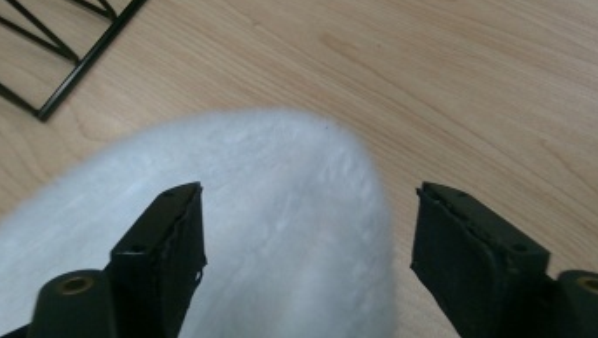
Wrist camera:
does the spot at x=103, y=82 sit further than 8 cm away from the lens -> Yes
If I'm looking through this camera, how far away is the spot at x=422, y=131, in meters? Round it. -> 0.18
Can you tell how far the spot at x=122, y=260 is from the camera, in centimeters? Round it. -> 6
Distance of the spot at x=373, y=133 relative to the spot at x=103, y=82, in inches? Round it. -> 5
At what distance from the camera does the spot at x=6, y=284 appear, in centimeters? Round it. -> 15
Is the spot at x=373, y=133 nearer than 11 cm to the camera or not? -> No
